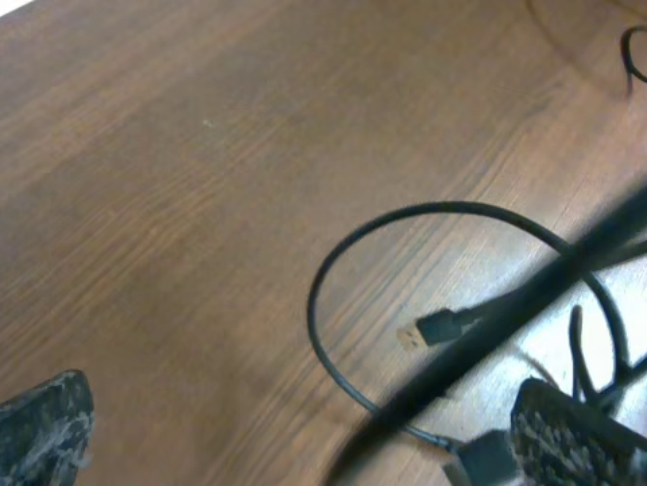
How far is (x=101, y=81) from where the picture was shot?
0.368m

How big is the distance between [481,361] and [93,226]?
0.315 m

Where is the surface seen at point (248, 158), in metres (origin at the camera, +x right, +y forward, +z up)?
(-0.064, 0.371, 0.072)

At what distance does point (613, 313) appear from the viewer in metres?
0.392

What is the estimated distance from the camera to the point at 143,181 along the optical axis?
341 mm

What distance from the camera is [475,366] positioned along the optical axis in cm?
34.6

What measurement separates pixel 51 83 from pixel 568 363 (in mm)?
488

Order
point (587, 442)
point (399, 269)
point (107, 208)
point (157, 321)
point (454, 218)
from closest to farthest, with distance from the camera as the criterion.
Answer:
point (587, 442), point (157, 321), point (107, 208), point (399, 269), point (454, 218)

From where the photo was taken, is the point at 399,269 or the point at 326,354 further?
the point at 399,269

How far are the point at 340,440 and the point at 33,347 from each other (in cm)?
21.4

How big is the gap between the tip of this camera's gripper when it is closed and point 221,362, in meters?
0.224

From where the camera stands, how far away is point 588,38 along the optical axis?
0.547m

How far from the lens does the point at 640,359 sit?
0.383 metres

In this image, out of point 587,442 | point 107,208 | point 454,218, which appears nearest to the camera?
point 587,442

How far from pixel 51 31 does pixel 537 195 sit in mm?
470

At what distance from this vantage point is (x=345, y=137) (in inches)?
15.88

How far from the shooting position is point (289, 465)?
11.34 inches

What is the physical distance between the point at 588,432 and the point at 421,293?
28.7 cm

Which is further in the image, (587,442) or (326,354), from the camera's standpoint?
(326,354)

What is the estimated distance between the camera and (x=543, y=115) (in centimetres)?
47.4

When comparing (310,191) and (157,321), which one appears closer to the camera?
(157,321)

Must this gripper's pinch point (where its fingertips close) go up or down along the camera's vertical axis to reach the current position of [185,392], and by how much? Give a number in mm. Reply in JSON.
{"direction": "down", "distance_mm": 66}

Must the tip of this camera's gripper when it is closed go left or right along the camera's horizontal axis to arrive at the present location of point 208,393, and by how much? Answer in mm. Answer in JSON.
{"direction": "left", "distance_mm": 74}

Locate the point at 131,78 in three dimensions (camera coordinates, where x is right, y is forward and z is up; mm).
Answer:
(-168, 376, 143)

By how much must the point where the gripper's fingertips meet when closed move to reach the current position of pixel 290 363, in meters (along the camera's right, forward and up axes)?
(-0.020, 0.218, -0.053)

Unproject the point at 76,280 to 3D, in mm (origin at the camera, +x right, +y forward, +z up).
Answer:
(-174, 302, -26)

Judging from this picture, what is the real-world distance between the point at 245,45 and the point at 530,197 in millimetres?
311
